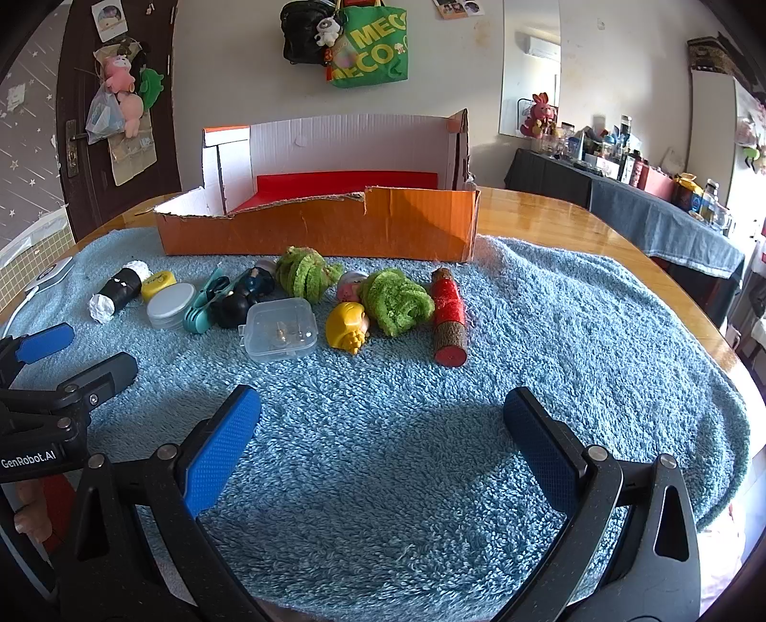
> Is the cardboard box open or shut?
The cardboard box is open.
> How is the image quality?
Bright and mostly sharp, with wide-angle distortion.
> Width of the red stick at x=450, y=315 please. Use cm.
1.6 cm
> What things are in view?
A blue towel on a table holds an orange cardboard box, two green fuzzy items, a clear plastic case, a yellow item, a red stick and other small objects, with black grippers in front.
